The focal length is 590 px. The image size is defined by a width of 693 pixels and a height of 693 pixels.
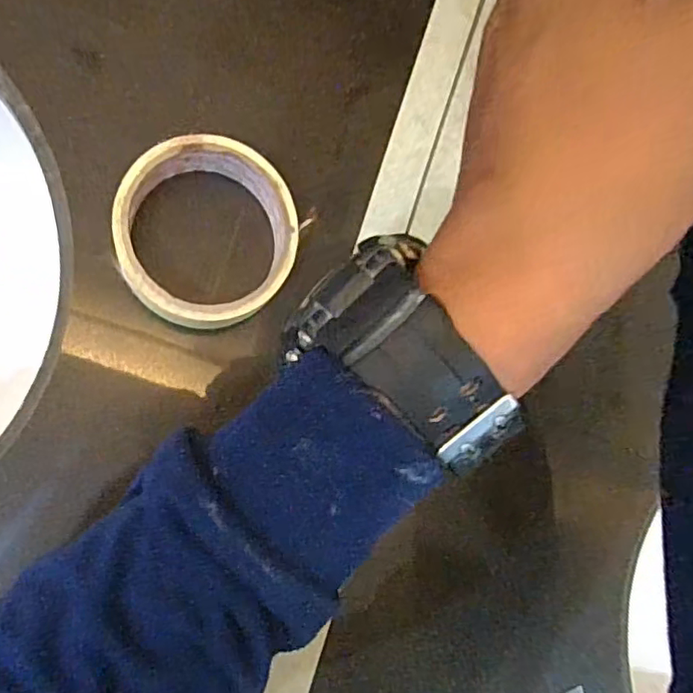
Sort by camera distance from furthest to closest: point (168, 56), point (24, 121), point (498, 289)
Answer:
1. point (168, 56)
2. point (24, 121)
3. point (498, 289)

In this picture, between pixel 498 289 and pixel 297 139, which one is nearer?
pixel 498 289

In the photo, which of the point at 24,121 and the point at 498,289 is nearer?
the point at 498,289

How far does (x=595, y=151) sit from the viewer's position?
149mm

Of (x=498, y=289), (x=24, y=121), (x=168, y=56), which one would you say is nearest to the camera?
(x=498, y=289)

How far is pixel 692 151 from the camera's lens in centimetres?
15.3

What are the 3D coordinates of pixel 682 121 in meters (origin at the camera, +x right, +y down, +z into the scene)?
(0.071, -0.048, 0.151)

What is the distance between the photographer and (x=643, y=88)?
15.0cm

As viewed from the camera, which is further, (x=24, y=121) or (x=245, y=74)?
(x=245, y=74)

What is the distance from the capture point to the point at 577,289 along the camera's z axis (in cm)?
14.9

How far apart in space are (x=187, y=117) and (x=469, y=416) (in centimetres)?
25.0

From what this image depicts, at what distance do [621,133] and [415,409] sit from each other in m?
0.075

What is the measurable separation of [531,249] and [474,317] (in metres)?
0.019

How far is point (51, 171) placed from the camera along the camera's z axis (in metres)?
0.292

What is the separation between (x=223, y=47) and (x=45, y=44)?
0.093 metres

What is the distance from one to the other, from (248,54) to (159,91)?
2.17 inches

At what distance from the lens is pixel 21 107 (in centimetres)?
29.2

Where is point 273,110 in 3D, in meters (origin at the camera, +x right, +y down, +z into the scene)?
(-0.044, -0.126, 0.339)

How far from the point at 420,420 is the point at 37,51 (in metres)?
0.285

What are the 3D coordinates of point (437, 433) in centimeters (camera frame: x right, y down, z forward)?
(2.1, 2.3, 14.9)

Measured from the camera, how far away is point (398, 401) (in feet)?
0.475

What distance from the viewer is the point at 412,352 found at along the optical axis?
144mm

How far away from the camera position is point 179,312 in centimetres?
27.6
